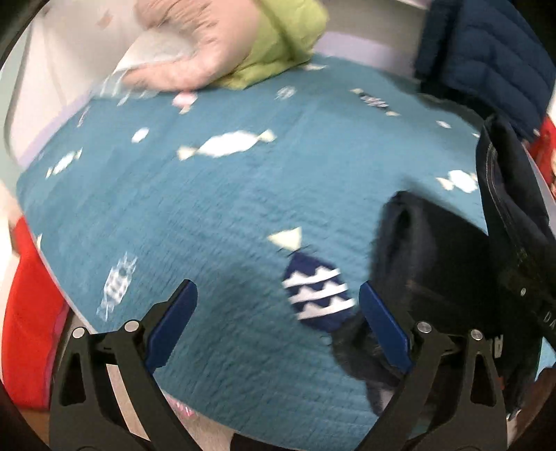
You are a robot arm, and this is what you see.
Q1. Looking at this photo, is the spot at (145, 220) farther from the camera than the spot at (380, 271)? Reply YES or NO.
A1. YES

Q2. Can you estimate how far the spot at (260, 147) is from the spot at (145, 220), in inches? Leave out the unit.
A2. 9.1

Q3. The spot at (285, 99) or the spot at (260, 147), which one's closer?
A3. spot at (260, 147)

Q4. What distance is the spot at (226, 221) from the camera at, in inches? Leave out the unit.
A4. 11.3

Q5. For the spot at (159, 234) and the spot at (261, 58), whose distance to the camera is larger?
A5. spot at (261, 58)

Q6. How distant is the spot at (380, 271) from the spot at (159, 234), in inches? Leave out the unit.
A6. 11.8

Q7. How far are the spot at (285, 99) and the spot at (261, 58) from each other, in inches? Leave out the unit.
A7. 6.8

